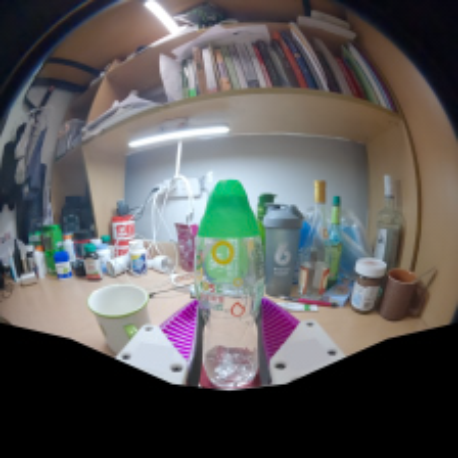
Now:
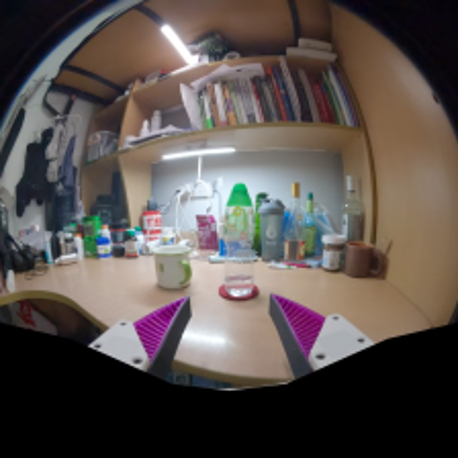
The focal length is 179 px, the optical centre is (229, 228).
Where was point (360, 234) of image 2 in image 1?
[397, 255]
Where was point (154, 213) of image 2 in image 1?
[124, 219]
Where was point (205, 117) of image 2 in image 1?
[188, 88]
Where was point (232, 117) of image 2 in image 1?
[225, 83]
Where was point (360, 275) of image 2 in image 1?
[398, 316]
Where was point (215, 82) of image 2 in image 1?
[204, 47]
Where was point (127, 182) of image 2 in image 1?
[92, 180]
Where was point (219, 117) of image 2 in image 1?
[207, 84]
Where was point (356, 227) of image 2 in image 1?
[394, 248]
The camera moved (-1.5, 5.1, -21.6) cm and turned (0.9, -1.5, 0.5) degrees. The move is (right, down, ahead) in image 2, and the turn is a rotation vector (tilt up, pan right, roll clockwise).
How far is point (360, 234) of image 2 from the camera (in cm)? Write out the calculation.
Same point in image 1: (397, 255)
Lens distortion: too large to triangulate
Depth by eye ≈ 49.4 cm
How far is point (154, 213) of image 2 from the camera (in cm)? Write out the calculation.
Same point in image 1: (124, 219)
Lens distortion: too large to triangulate
Depth by eye ≈ 81.8 cm
